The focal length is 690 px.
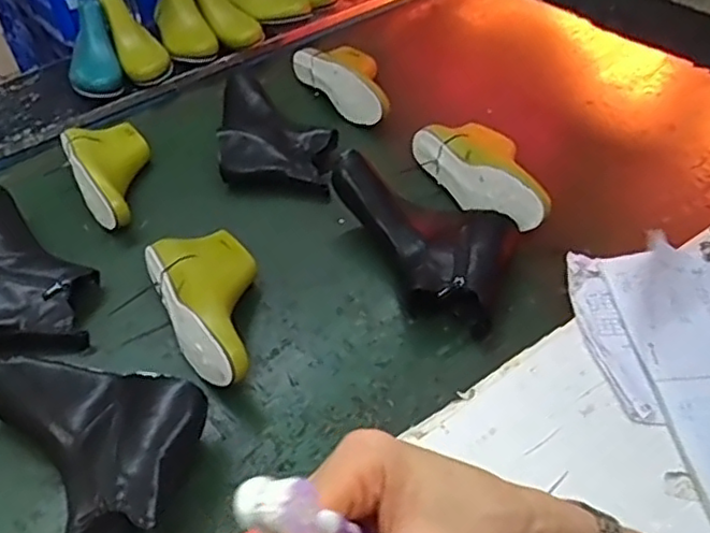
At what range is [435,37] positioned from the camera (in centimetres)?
137.1

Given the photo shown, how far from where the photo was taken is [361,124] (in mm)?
1037

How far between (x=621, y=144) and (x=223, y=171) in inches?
23.06

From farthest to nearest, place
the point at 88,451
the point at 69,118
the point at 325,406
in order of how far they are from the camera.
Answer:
1. the point at 69,118
2. the point at 325,406
3. the point at 88,451

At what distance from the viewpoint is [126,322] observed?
0.788m

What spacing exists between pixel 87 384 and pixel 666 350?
22.15 inches

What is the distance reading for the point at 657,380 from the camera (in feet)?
2.141

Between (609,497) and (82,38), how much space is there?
103.9 centimetres

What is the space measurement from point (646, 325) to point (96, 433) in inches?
21.18

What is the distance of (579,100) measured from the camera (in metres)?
1.106

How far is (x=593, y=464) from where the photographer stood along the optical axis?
1.988 ft

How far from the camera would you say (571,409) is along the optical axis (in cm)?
64.2

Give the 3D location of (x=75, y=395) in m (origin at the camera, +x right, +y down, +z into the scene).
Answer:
(-0.274, 0.127, 0.660)

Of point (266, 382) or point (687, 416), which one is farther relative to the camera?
point (266, 382)

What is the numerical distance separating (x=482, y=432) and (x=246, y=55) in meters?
0.823

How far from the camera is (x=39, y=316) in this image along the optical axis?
75.7 cm

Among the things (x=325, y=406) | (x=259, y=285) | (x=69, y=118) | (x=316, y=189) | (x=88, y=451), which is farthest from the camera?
(x=69, y=118)

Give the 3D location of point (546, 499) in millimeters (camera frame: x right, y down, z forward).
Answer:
(87, 106, 316)

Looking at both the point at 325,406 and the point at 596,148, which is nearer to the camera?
the point at 325,406

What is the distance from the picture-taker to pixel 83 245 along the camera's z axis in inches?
34.73

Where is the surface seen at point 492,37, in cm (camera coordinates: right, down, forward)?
(25.5, -42.8, 129.4)

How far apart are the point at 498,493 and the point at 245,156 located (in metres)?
0.709

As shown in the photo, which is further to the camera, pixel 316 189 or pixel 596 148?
pixel 596 148
